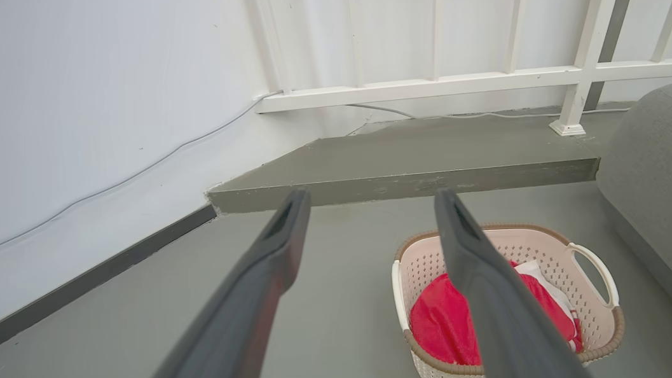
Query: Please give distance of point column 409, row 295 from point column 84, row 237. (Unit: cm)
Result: 68.8 cm
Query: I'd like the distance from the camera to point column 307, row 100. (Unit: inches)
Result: 31.7 in
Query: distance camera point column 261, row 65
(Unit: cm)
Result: 78.3 cm
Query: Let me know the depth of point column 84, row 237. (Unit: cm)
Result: 69.1 cm
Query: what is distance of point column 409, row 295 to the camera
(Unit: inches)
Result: 20.2 in
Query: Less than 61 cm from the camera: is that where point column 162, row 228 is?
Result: no
